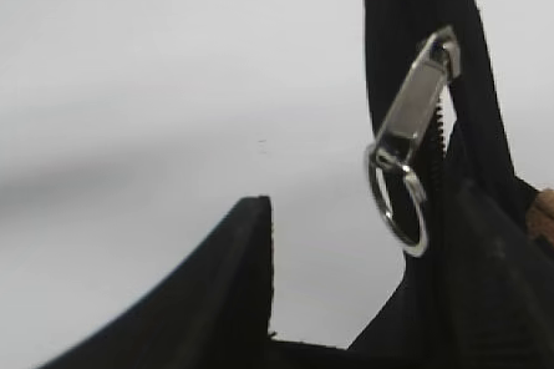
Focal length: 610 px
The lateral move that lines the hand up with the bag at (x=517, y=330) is 1.9 centimeters to the right.
